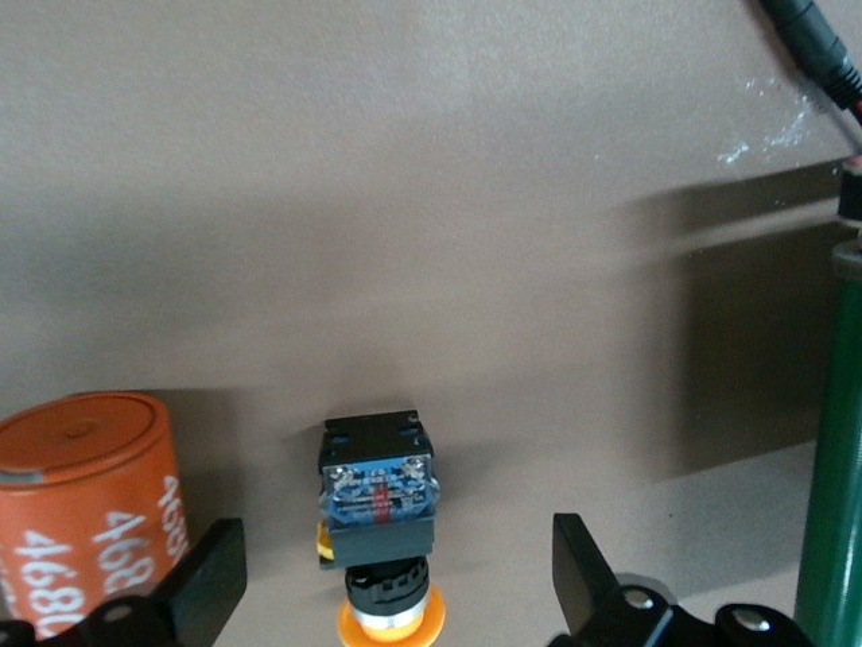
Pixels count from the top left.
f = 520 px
Q: From the jaws, how far left or right is the yellow-capped button at 380,518? Use centimeters. Count right as positive.
A: -0.7
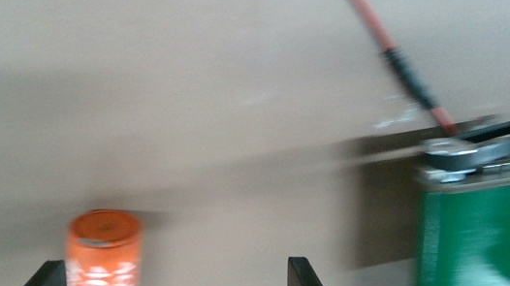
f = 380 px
Q: From the jaws, how far left or right is the upright orange cylinder at 103,276? Use centimeters. Use signs: + is right.
A: -5.1
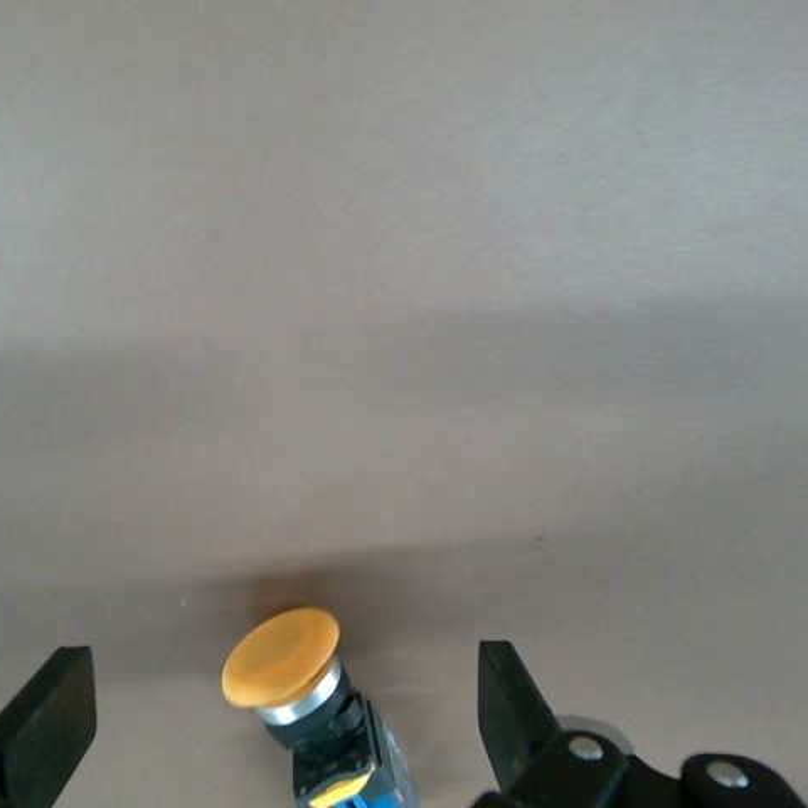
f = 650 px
Q: From the jaws, how far left or right is the yellow button at 283,659? Use centimeters. Positive means right.
A: -0.4
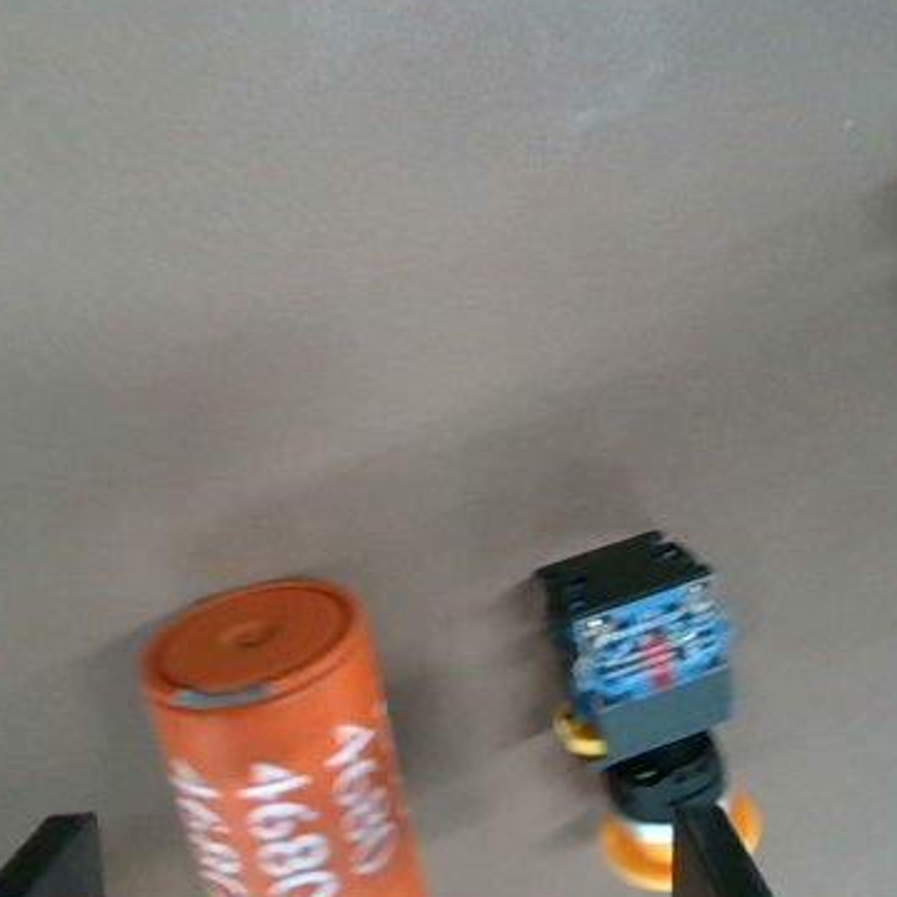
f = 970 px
Q: From the jaws, how far left or right is the yellow-capped push-button switch at 653,693? Use centimeters. Positive means right.
A: 5.5
